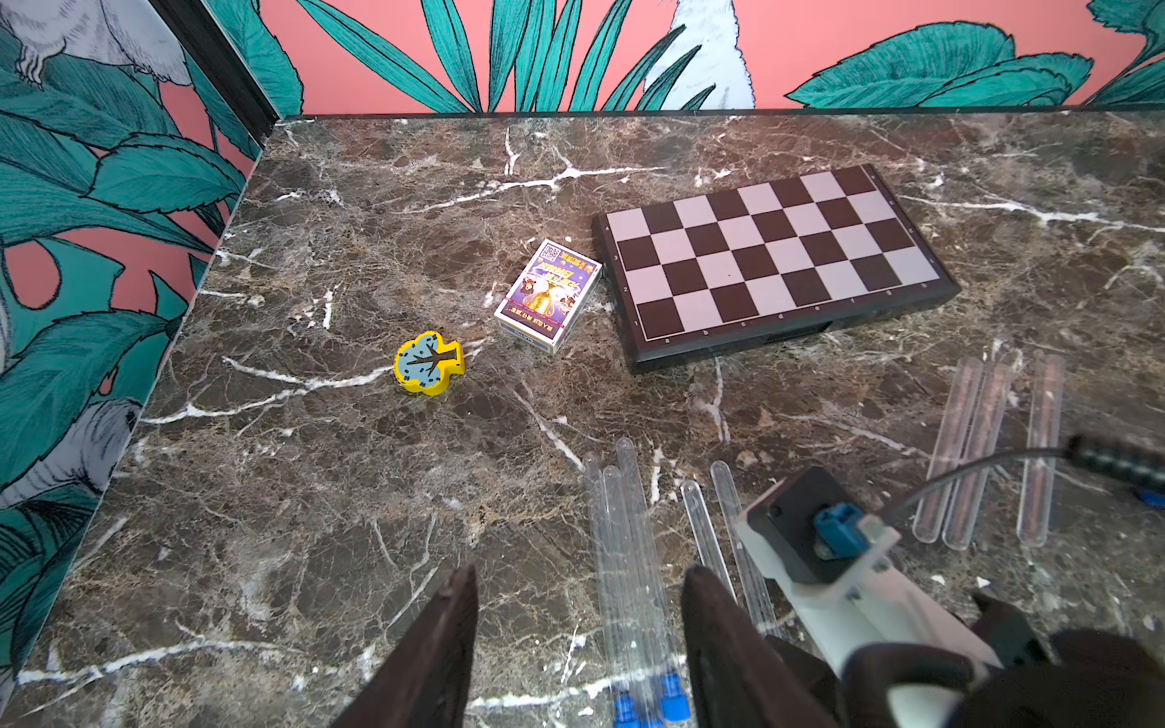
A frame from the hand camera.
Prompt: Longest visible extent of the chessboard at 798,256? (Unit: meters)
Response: About 0.277 meters, I think.

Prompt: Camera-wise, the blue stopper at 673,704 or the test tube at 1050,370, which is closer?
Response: Should be the blue stopper.

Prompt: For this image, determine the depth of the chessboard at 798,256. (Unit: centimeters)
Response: About 35.4 centimeters from the camera.

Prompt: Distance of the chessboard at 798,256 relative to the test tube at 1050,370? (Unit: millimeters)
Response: I'd say 219 millimeters.

